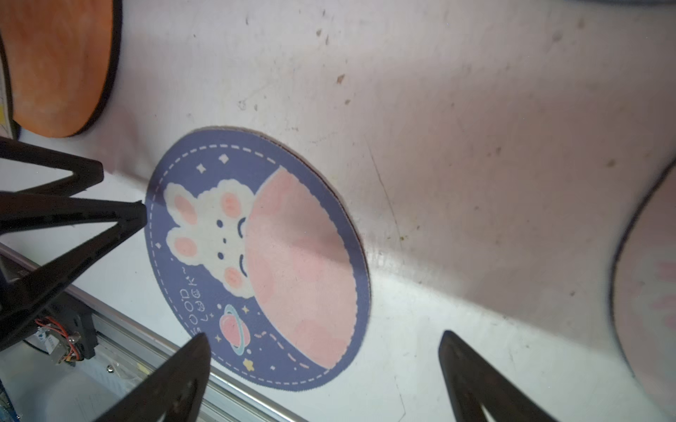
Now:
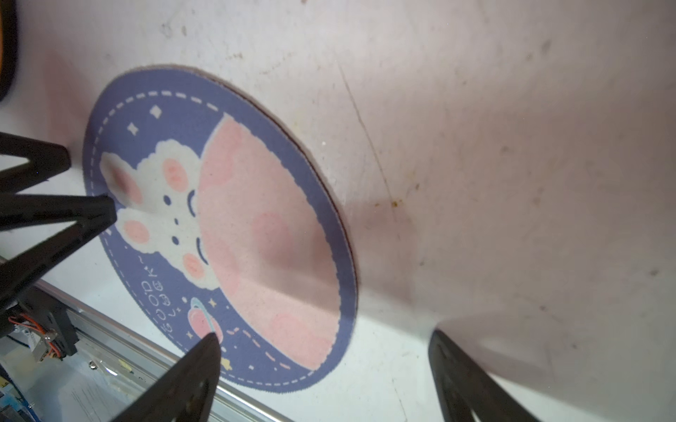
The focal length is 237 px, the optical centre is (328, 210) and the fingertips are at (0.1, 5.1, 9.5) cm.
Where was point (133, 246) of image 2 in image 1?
[179, 259]
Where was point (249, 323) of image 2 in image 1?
[277, 327]
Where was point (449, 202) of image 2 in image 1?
[440, 239]
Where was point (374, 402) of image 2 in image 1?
[378, 397]
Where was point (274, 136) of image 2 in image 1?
[316, 185]
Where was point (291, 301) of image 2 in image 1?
[316, 309]
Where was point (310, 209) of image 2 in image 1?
[339, 238]
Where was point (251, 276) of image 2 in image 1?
[284, 288]
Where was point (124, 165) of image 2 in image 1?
[186, 194]
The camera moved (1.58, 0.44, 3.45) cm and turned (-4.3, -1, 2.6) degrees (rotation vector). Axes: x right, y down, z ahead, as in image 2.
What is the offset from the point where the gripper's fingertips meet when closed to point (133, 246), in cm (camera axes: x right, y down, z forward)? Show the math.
Match in image 1: (179, 259)
Lens distortion: small
With the camera's turn undone = (179, 259) rotated by (4.3, 1, -2.6) degrees = (189, 247)
Shift in x = 189 - 133 = 56 px
Pixels from centre = 189 - 328 = -139 px
Depth = (focal length · move right - pixels from centre · move ahead) / shift = (237 · 1.58 - (-139) · 3.45) / 56 = (374.46 - (-479.55)) / 56 = 854.01 / 56 = 15.3 cm
Right of the camera = (x - centre x) · depth / focal length = (133 - 328) · 15.3 / 237 = -12.6 cm
Down from the camera = (y - centre y) · depth / focal length = (246 - 210) · 15.3 / 237 = 2.3 cm
Offset = (right, down, depth) - fingertips = (-12.6, 2.3, 15.3) - (0.1, 5.1, 9.5) = (-12.7, -2.8, 5.8) cm
Between the fingers? no
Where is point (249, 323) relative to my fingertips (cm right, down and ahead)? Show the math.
Match in image 1: (277, 327)
Lens distortion: small
With the camera's turn undone = (277, 327) rotated by (4.3, 1, -2.6) degrees = (288, 307)
Shift in x = 288 - 249 = 39 px
Pixels from centre = 288 - 328 = -40 px
Depth = (focal length · move right - pixels from centre · move ahead) / shift = (237 · 1.58 - (-40) · 3.45) / 39 = (374.46 - (-138)) / 39 = 512.46 / 39 = 13.1 cm
Right of the camera ≈ -4.4 cm
Down from the camera ≈ 5.8 cm
Offset = (right, down, depth) - fingertips = (-4.4, 5.8, 13.1) - (0.1, 5.1, 9.5) = (-4.5, 0.7, 3.6) cm
Between the fingers? no
